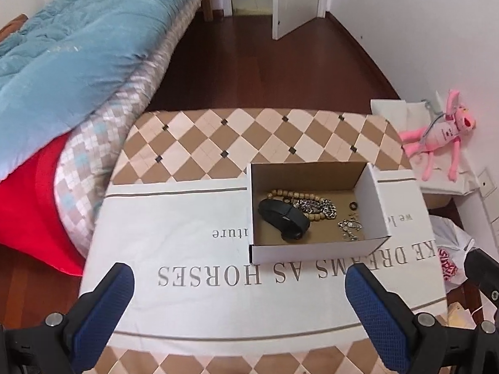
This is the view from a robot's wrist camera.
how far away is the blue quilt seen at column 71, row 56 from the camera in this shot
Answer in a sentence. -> It's about 425 millimetres away.
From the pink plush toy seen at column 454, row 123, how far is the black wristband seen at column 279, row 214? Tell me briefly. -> Around 818 millimetres.
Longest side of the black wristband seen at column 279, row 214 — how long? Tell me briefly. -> 71 millimetres or so.
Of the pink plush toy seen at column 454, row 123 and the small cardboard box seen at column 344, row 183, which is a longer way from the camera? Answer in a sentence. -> The pink plush toy is the farther one.
